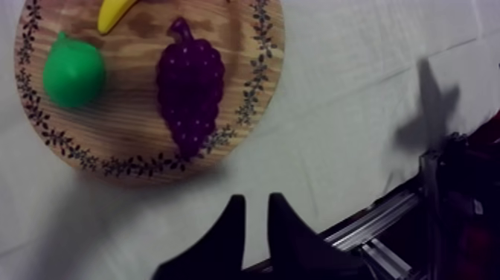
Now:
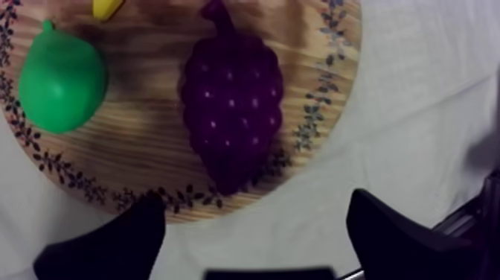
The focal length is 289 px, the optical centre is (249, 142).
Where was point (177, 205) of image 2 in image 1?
[151, 169]
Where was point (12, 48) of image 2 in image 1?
[32, 51]
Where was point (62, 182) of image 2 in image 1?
[63, 153]
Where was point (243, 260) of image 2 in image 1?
[205, 223]
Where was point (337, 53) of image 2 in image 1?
[266, 53]
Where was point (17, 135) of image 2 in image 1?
[30, 116]
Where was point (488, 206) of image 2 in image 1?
[428, 182]
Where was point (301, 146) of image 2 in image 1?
[243, 121]
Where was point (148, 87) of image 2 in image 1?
[133, 81]
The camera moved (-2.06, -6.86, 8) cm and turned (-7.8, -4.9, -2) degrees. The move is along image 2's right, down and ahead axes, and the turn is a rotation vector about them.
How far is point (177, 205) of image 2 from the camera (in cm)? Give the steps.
Same point in image 1: (151, 169)
Lens distortion: small
Without the rotation = (151, 169) rotated by (7.8, 4.9, 2) degrees = (178, 126)
Disparity in y = 126 - 205 = -79 px
Pixels from centre = 126 - 142 = -16 px
Depth = (focal length * move down - pixels from centre * move ahead) / disparity = (289 * (-6.86) - (-16) * 8) / (-79) = (-1982.54 - (-128)) / (-79) = -1854.54 / (-79) = 23.5 cm
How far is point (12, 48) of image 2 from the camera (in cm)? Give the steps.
Same point in image 1: (32, 51)
Lens distortion: too large to triangulate
Estimated depth ~ 17.7 cm
